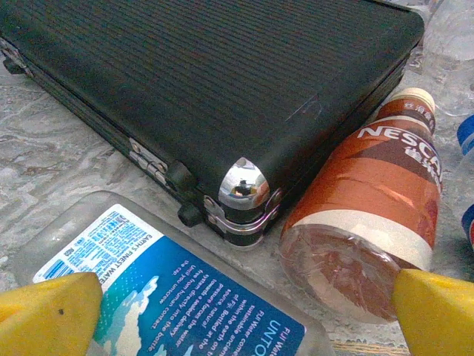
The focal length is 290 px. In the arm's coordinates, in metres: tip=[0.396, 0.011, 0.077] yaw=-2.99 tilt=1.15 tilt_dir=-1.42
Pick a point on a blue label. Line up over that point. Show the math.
Blue label: at (185, 297)
Spot straight below the gripper: (244, 294)
Error right in the image ~ -0.020 m
Error up in the image ~ -0.002 m
Image right, in the arm's axes = (cos(yaw), sin(yaw)) = (cos(-2.99), sin(-2.99)) = (-0.989, -0.151)
Image up, in the arm's axes = (-sin(yaw), cos(yaw)) = (0.151, -0.989)
Move = error right * image right + error up * image up = -0.020 * (-0.989, -0.151) + (-0.002) * (0.151, -0.989) = (0.019, 0.005) m
New position = tip + move = (0.396, 0.011) + (0.019, 0.005) = (0.415, 0.016) m
Length of the move = sqrt(0.019**2 + 0.005**2) = 0.01965 m
Already lined up (within 0.02 m)? 0.01965 < 0.02, so yes
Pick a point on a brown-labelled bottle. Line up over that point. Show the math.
Brown-labelled bottle: at (369, 214)
Spot straight below the gripper: (244, 294)
Error right in the image ~ 0.045 m
Error up in the image ~ 0.023 m
Image right, in the arm's axes = (cos(yaw), sin(yaw)) = (cos(-2.99), sin(-2.99)) = (-0.989, -0.151)
Image up, in the arm's axes = (-sin(yaw), cos(yaw)) = (0.151, -0.989)
Move = error right * image right + error up * image up = 0.045 * (-0.989, -0.151) + 0.023 * (0.151, -0.989) = (-0.041, -0.030) m
New position = tip + move = (0.396, 0.011) + (-0.041, -0.030) = (0.355, -0.019) m
Length of the move = sqrt((-0.041)**2 + (-0.030)**2) = 0.051 m
Already lined up (within 0.02 m)? 0.051 >= 0.02, so no
